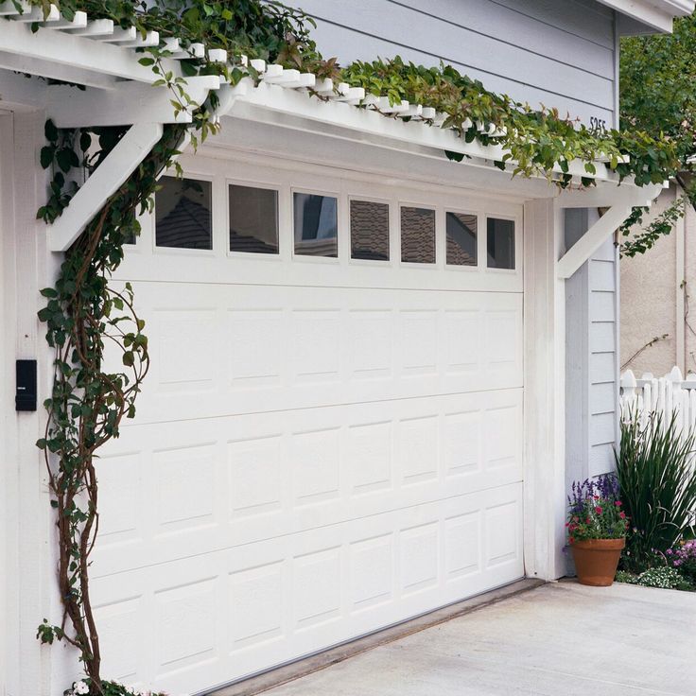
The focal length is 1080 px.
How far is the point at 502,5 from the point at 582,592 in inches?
134

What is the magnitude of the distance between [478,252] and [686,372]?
5.41 metres

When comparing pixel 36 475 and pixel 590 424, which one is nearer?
pixel 36 475

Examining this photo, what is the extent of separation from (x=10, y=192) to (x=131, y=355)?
68cm

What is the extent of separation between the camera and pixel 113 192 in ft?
11.3

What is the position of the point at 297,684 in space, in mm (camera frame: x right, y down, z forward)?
(-215, 1431, 4578)

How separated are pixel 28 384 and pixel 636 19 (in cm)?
508

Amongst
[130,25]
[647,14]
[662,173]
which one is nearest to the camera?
[130,25]

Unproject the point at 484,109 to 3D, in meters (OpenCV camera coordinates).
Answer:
(0.58, -1.01, 4.56)

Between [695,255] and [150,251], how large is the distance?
315 inches

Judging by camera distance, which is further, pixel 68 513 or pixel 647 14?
pixel 647 14

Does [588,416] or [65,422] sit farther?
[588,416]

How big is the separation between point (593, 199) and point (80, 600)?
12.7ft

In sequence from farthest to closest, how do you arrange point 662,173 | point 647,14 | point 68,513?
point 647,14, point 662,173, point 68,513

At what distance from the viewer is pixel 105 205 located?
353 cm

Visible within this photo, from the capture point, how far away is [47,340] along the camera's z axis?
3.58 meters

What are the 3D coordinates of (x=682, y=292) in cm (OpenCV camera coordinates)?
(341, -56, 1096)

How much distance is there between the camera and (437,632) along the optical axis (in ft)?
17.8

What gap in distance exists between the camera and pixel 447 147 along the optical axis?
4.52 meters

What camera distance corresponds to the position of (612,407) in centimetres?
693

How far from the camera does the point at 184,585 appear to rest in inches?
170

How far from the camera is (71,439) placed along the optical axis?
143 inches

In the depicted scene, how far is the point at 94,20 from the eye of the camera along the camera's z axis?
9.73 ft
